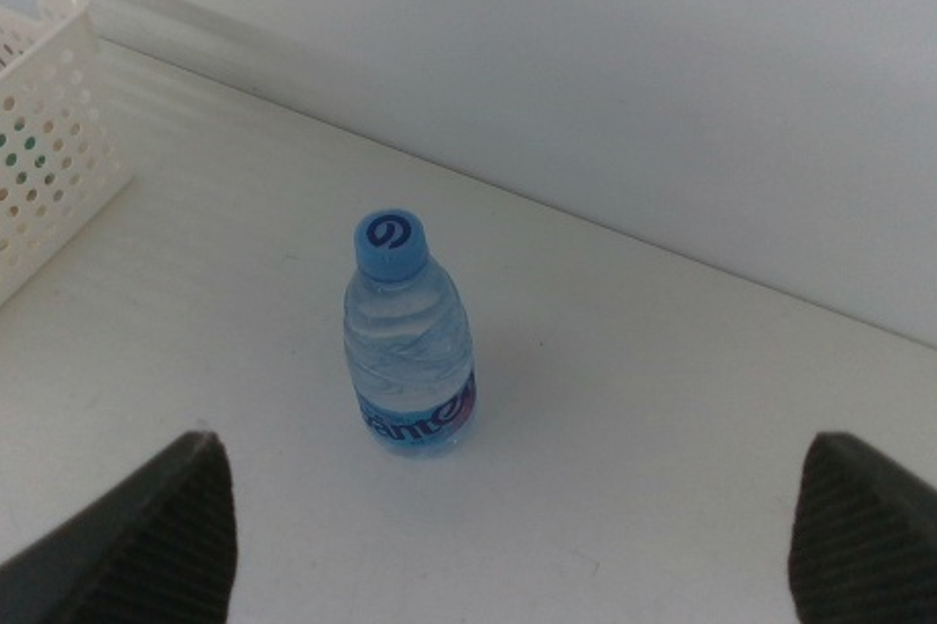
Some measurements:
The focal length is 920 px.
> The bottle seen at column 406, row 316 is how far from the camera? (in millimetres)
Approximately 429 millimetres.
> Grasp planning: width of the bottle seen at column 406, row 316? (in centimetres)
Approximately 6.1 centimetres.
